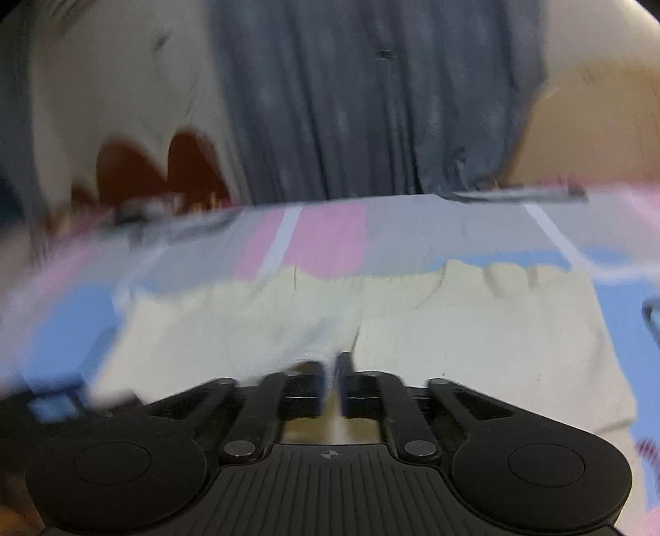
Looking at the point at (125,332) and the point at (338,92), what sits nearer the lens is the point at (125,332).
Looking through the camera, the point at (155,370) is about 23 cm away.
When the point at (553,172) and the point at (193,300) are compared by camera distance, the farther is the point at (553,172).
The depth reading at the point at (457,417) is 7 cm.
